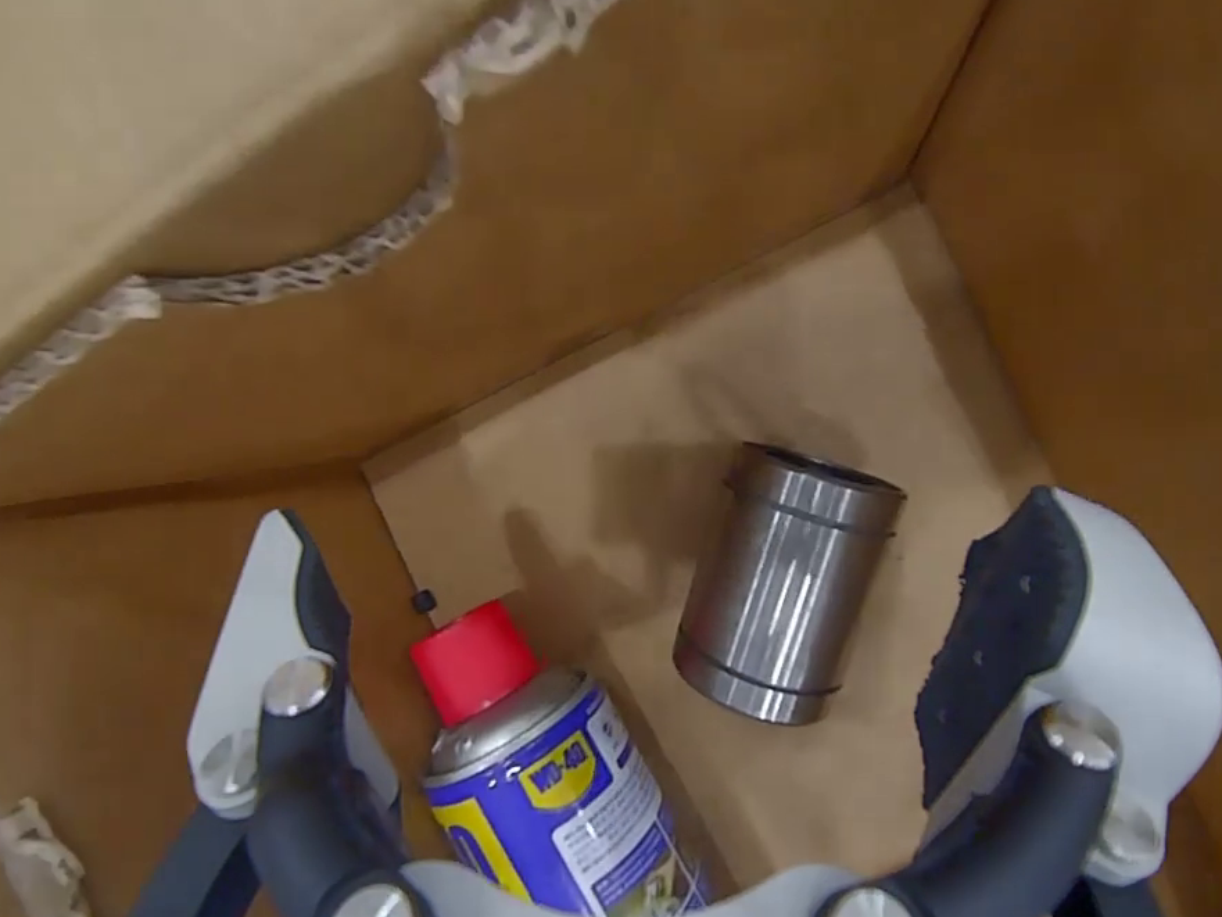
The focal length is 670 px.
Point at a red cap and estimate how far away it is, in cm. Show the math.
Pixel: (475, 663)
Edges: (428, 690), (523, 633)
Span in pixels = √((523 - 428)² + (690 - 633)²) = 111 px
Physical span ≈ 3.4 cm
Depth = focal length × physical span / span in pixels = 670 × 3.4 / 111 = 20.5 cm
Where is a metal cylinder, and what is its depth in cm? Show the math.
Pixel: (791, 584)
Edges: (738, 714), (825, 464)
Span in pixels = √((825 - 738)² + (714 - 464)²) = 265 px
Physical span ≈ 7.1 cm
Depth = focal length × physical span / span in pixels = 670 × 7.1 / 265 = 18.0 cm
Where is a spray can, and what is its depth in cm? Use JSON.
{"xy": [543, 788], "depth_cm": 18.5}
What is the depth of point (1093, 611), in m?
0.076
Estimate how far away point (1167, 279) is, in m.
0.110
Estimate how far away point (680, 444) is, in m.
0.227
